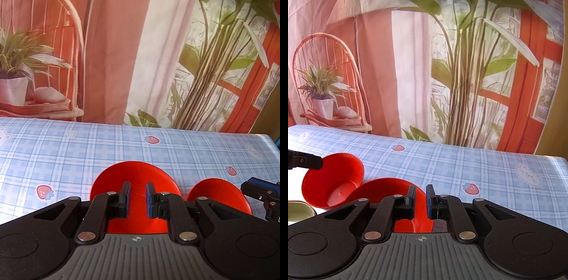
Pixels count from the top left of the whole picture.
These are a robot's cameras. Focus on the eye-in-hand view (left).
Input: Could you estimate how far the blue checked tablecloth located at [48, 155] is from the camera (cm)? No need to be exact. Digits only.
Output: 26
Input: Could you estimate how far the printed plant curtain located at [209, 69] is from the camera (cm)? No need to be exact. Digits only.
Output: 34
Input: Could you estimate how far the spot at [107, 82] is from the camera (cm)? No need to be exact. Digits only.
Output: 37
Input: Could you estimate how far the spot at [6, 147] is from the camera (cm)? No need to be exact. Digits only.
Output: 24
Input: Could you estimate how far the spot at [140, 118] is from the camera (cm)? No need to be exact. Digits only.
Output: 44
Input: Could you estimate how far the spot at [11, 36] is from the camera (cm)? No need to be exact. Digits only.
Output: 24
